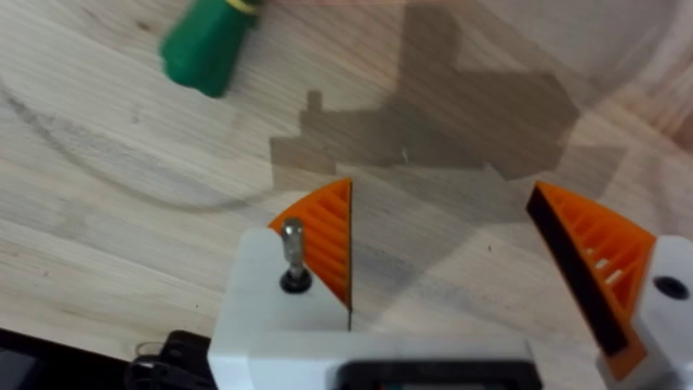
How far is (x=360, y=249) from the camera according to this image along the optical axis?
0.775ft

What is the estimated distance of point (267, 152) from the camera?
7.82 inches

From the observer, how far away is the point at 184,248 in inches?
9.39

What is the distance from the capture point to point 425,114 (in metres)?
0.185

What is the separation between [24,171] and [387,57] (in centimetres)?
19.6

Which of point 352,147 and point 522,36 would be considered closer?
point 522,36

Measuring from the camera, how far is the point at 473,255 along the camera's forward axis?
23.6 cm

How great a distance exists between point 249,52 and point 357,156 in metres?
0.070

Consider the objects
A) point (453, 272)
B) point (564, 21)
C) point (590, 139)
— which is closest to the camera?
point (564, 21)

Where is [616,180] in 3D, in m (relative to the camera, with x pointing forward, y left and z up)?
(0.201, -0.140, 0.010)

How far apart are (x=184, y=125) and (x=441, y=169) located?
0.423 ft

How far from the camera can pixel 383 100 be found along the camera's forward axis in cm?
18.1

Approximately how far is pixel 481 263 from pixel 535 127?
9.1 centimetres

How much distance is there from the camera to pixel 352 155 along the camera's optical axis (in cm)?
19.9

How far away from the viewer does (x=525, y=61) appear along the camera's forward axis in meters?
0.169

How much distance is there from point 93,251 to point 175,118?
116 mm

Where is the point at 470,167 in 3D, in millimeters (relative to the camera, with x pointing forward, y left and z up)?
(201, -65, 16)

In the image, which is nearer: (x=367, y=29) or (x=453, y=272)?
(x=367, y=29)

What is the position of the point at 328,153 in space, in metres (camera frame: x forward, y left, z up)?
(0.198, 0.007, 0.023)

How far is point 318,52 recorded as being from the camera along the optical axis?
168mm

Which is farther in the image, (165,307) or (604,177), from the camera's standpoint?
(165,307)

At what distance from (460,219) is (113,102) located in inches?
7.31

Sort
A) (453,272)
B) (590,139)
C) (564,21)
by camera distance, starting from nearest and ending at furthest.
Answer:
1. (564,21)
2. (590,139)
3. (453,272)
